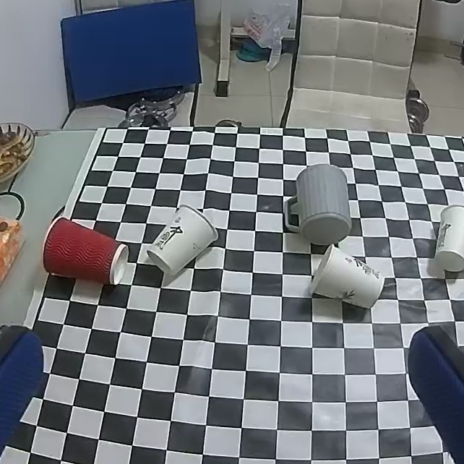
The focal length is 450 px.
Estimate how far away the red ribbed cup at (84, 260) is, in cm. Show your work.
True size ~ 7.7 cm
Opposite edges: (81, 280), (91, 228)
Apparent size = sqrt((91 - 81)**2 + (280 - 228)**2) = 53 px
Depth = focal length * true size / apparent size = 450 * 7.7 / 53 = 65.4 cm
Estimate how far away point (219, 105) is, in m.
2.143
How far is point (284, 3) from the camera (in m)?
2.337
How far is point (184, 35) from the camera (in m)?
1.403
